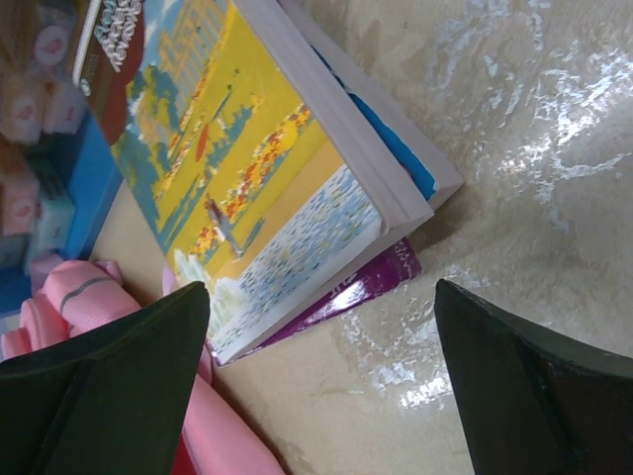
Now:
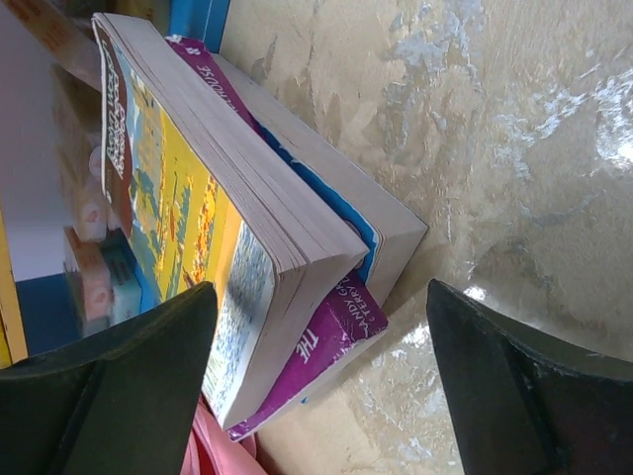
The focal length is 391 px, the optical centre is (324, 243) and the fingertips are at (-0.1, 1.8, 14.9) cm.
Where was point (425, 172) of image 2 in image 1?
[464, 115]
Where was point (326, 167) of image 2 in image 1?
[376, 103]
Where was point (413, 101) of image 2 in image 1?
[467, 41]
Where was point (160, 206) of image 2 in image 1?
[185, 118]
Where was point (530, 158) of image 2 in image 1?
[575, 114]
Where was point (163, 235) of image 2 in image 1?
[181, 151]
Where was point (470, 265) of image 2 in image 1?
[492, 207]
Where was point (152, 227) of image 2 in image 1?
[163, 139]
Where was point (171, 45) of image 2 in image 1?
out of view
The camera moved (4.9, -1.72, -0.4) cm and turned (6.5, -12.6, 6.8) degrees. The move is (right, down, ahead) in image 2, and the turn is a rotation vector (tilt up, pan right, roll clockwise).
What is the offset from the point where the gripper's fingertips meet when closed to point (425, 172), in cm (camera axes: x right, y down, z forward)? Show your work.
Match in image 1: (464, 115)
Lens distortion: small
Corrected for the turn = (464, 115) rotated by (-6.5, 12.6, -6.8) degrees = (548, 130)
Parallax in x = 548 - 425 = 123 px
Pixels from centre = 548 - 324 = 224 px
Depth = (focal length * move right - pixels from centre * move ahead) / parallax = (391 * 4.9 - 224 * (-0.4)) / 123 = (1915.9 - (-89.6)) / 123 = 2005.5 / 123 = 16.3 cm
Right of the camera = (x - centre x) * depth / focal length = (425 - 324) * 16.3 / 391 = 4.2 cm
Down from the camera = (y - centre y) * depth / focal length = (172 - 243) * 16.3 / 391 = -3.0 cm
From the fingertips = (right, down, depth) - fingertips = (4.2, -3.0, 16.3) - (-0.1, 1.8, 14.9) = (4.3, -4.8, 1.4) cm
Between the fingers? no
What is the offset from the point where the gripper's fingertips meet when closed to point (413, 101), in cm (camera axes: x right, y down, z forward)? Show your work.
Match in image 1: (467, 41)
Lens distortion: small
Corrected for the turn = (467, 41) rotated by (-6.5, 12.6, -6.8) degrees = (538, 56)
Parallax in x = 538 - 413 = 125 px
Pixels from centre = 538 - 324 = 214 px
Depth = (focal length * move right - pixels from centre * move ahead) / parallax = (391 * 4.9 - 214 * (-0.4)) / 125 = (1915.9 - (-85.6)) / 125 = 2001.5 / 125 = 16.0 cm
Right of the camera = (x - centre x) * depth / focal length = (413 - 324) * 16.0 / 391 = 3.6 cm
Down from the camera = (y - centre y) * depth / focal length = (101 - 243) * 16.0 / 391 = -5.8 cm
From the fingertips = (right, down, depth) - fingertips = (3.6, -5.8, 16.0) - (-0.1, 1.8, 14.9) = (3.7, -7.6, 1.1) cm
Between the fingers? no
